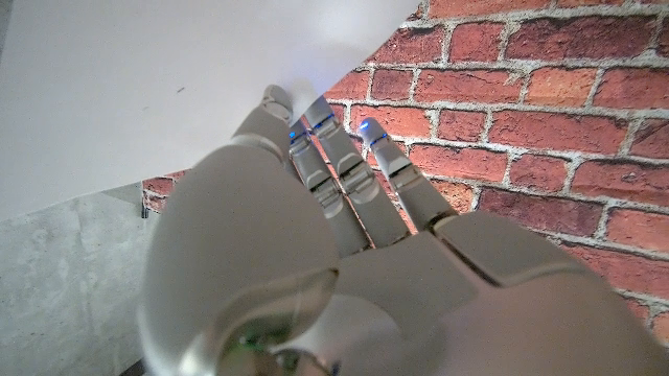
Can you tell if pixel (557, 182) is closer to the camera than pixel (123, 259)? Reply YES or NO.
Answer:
YES
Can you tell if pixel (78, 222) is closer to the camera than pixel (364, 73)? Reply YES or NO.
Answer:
NO
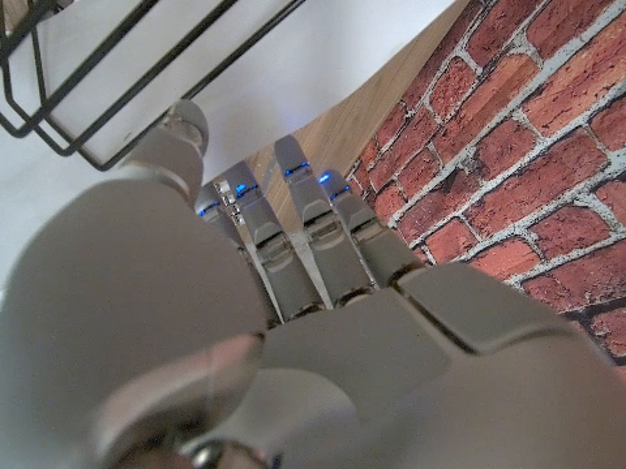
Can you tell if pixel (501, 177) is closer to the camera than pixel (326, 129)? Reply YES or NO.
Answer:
YES
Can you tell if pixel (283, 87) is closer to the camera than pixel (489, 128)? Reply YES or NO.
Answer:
YES
